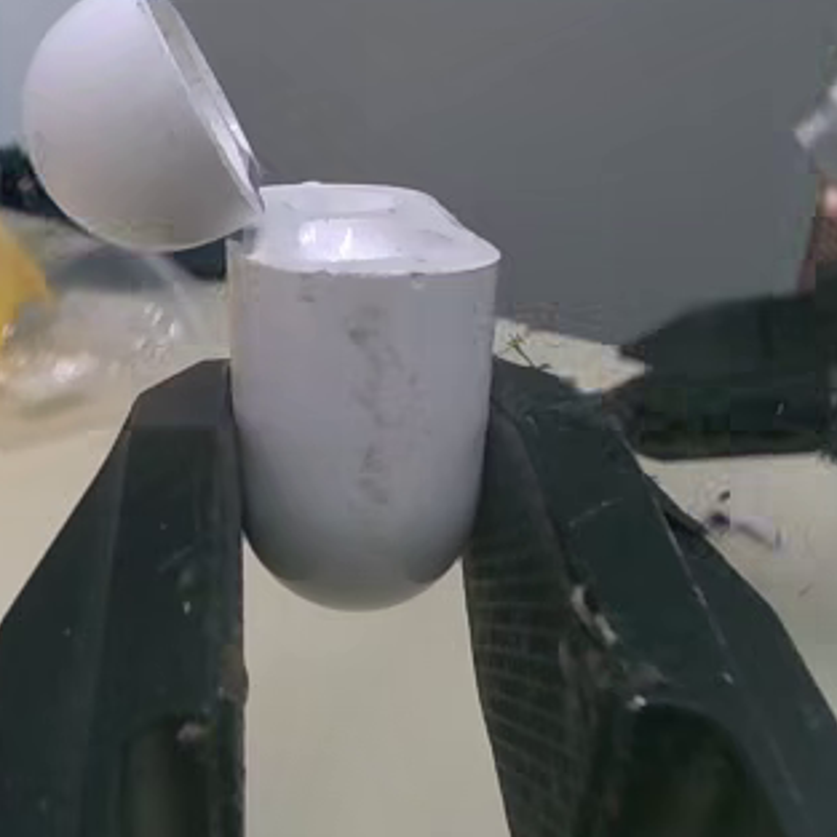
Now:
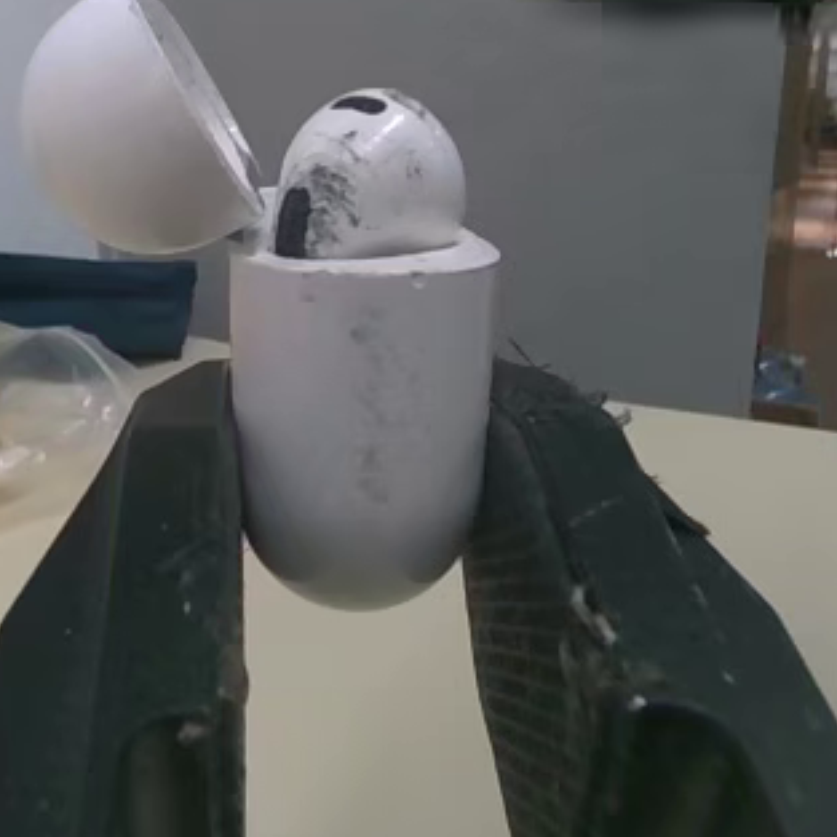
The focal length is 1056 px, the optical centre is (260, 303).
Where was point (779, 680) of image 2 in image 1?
on the gripper
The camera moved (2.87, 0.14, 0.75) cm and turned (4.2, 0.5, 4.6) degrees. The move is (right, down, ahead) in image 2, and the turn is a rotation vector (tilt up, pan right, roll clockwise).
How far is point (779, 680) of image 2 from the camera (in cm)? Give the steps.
Same point in image 1: it moves with the camera, so can't triangulate
Estimated depth: about 6.2 cm
